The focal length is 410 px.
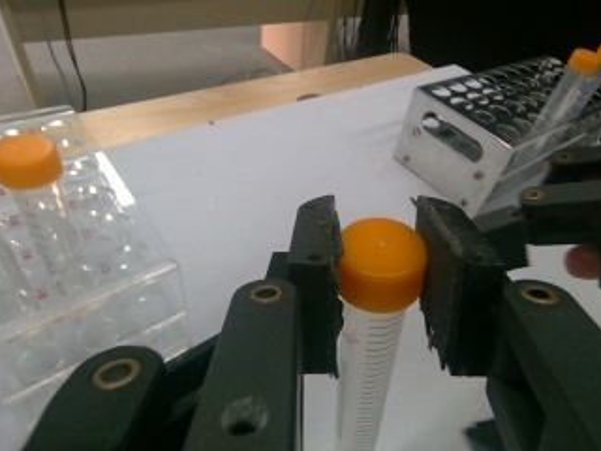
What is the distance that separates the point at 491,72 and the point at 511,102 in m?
0.06

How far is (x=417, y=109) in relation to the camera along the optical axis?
1.151ft

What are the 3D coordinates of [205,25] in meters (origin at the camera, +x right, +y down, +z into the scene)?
(-0.339, -0.721, 1.496)

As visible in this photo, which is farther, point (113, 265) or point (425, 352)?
point (425, 352)

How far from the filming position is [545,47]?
1019mm

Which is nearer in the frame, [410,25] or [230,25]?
[410,25]

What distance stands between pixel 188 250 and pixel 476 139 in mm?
241

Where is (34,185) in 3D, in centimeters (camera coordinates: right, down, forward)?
(-9.6, -1.5, 15.6)

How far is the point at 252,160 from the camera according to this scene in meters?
0.37

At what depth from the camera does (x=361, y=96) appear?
1.588 ft

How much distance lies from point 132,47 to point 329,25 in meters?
1.05

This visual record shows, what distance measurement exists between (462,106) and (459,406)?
23.3 cm

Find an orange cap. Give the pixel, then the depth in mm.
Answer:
(380,262), 92 mm

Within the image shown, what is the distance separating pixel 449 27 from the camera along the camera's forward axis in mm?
1277

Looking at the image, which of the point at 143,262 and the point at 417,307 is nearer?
the point at 143,262

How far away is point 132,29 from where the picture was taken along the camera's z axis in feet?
4.50

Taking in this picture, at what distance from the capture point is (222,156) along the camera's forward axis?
36.9cm

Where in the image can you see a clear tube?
[370, 357]

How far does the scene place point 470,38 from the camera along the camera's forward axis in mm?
1219
